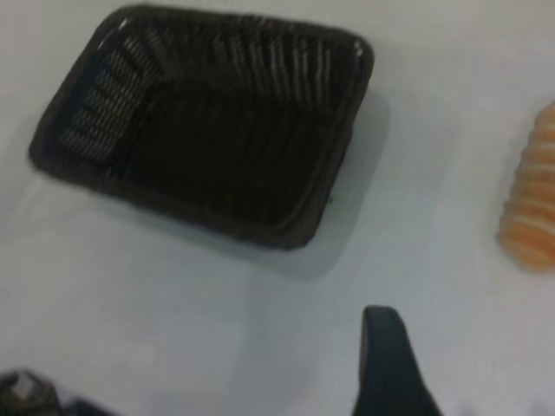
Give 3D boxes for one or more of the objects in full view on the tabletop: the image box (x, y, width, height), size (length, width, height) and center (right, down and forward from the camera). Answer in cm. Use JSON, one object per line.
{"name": "black wicker basket", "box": [29, 6, 345, 242], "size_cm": [27.9, 19.1, 11.2], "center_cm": [-6.1, -7.0, 50.6]}

